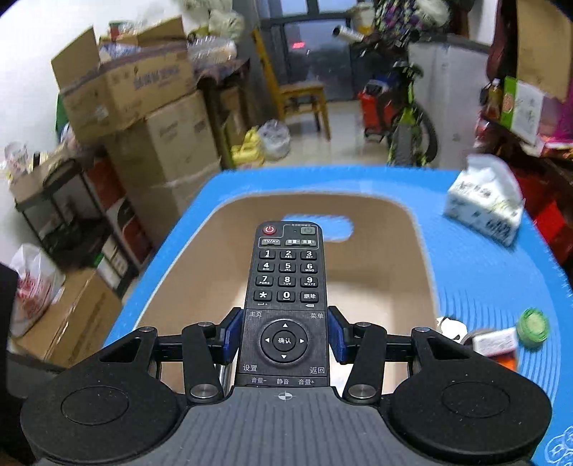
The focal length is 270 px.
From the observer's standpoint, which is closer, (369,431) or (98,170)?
(369,431)

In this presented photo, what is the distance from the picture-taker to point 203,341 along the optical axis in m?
0.08

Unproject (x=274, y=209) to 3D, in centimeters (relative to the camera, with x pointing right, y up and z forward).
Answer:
(-1.3, 4.6, 28.8)

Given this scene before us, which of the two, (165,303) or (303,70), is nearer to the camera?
(165,303)

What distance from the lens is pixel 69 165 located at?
665mm

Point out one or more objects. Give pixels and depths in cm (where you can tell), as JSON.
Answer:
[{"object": "black remote control", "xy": [285, 286]}, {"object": "bicycle", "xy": [408, 118], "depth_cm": 81.1}, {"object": "white charger", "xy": [495, 340], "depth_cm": 18.8}, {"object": "beige bin", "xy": [361, 280], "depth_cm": 30.9}, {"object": "tissue box", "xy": [484, 204], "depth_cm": 32.2}, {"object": "chair", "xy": [297, 90], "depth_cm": 161.7}]

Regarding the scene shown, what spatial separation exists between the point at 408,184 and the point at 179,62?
3.042 ft

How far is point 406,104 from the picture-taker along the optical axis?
0.79m

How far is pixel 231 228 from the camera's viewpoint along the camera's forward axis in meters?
0.29

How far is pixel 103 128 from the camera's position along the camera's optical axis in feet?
2.04

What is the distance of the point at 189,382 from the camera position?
0.06 meters

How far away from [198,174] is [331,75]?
7.907 ft

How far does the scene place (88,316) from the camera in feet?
2.37

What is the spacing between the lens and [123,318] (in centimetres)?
33.0

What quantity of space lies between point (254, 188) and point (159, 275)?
0.26 meters

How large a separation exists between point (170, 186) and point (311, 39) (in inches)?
100.79

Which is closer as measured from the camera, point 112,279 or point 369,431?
point 369,431

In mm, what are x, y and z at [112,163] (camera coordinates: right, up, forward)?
(-686, 347, 852)
